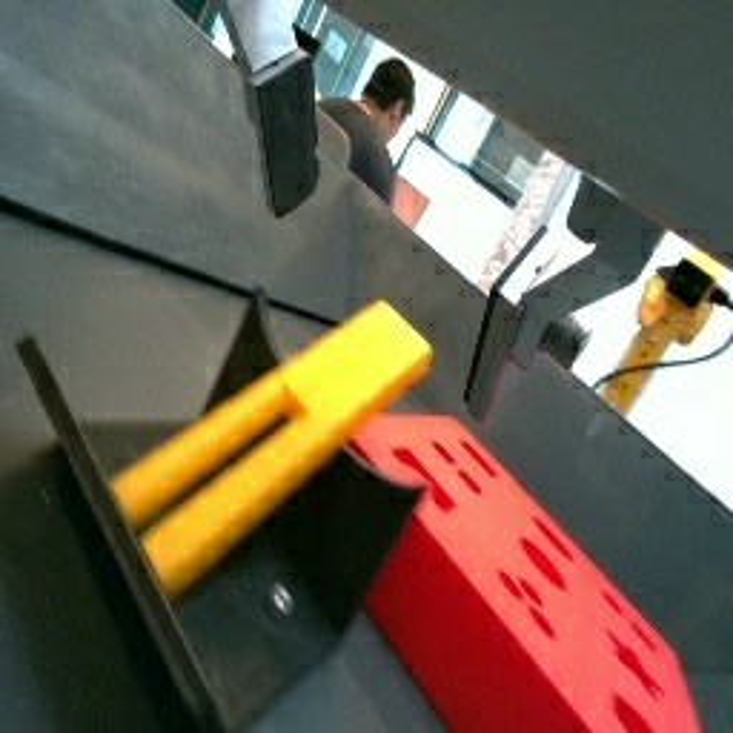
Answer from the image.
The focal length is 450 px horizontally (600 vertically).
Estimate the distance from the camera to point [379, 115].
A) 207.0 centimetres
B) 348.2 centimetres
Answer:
A) 207.0 centimetres
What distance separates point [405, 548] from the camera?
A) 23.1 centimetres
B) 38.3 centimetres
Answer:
A) 23.1 centimetres
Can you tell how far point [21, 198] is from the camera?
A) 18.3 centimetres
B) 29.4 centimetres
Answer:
B) 29.4 centimetres
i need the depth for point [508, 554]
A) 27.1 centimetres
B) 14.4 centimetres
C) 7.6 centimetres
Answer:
A) 27.1 centimetres
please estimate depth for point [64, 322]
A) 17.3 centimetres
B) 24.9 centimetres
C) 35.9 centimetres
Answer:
B) 24.9 centimetres
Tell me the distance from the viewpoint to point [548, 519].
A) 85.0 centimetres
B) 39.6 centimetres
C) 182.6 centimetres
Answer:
B) 39.6 centimetres
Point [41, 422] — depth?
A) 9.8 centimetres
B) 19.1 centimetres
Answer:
B) 19.1 centimetres
